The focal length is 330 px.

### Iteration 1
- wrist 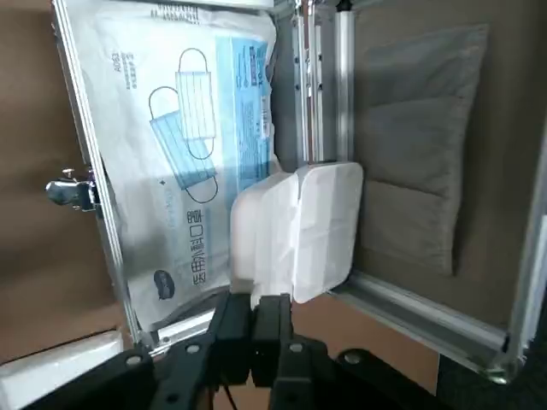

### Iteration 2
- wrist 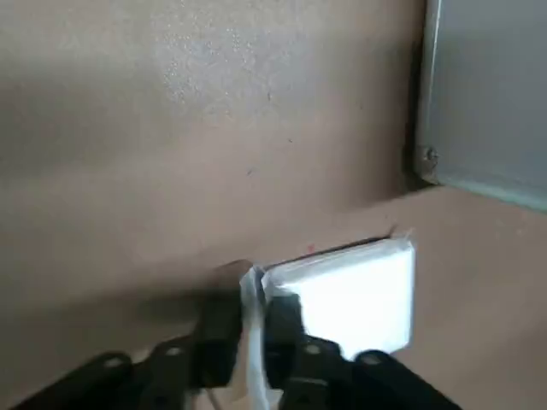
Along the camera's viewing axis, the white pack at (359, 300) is 7.7 inches out.
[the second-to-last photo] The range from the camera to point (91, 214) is 11.9 inches.
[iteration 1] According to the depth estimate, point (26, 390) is 11.2 inches from the camera.
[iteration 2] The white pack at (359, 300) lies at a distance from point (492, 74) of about 5.3 inches.
